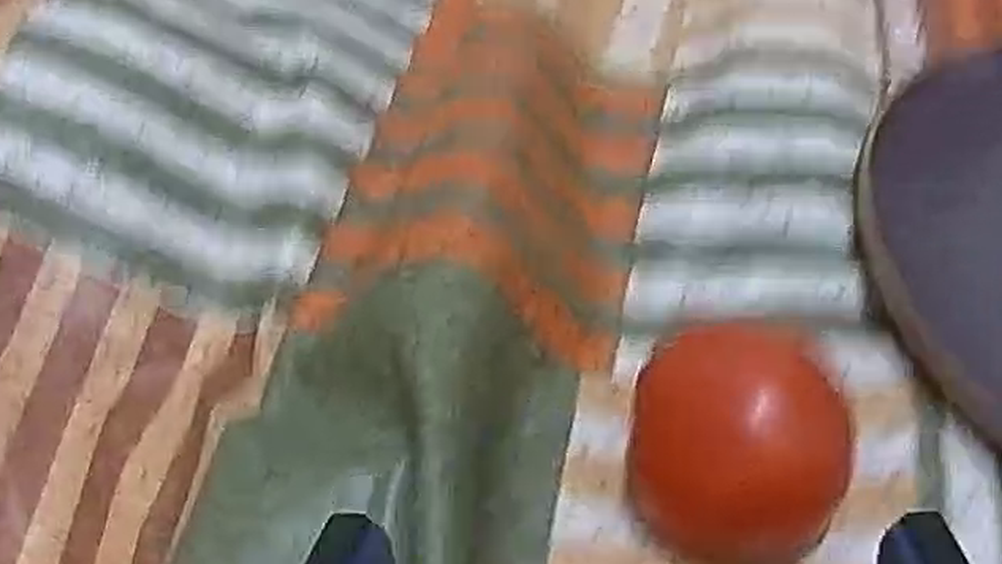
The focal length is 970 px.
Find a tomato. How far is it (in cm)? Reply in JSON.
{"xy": [741, 442], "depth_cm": 18.8}
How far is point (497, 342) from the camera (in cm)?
21.5
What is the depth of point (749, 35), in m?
0.309
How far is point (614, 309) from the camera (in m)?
0.257
